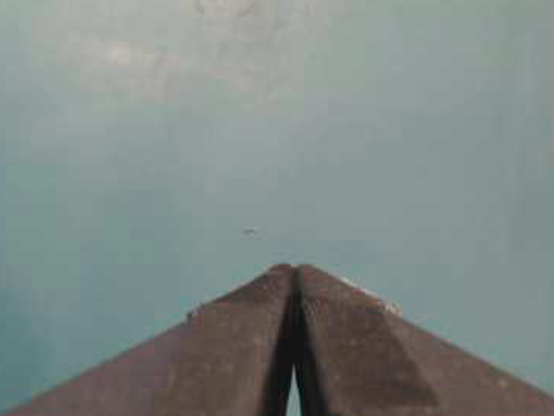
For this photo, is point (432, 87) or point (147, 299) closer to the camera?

point (147, 299)

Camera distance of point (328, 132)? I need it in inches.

about 11.3 inches

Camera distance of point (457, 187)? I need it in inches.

about 11.0 inches

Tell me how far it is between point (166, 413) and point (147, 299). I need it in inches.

about 6.9 inches

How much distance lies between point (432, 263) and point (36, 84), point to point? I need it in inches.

about 4.9 inches

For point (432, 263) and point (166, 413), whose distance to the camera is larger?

point (432, 263)

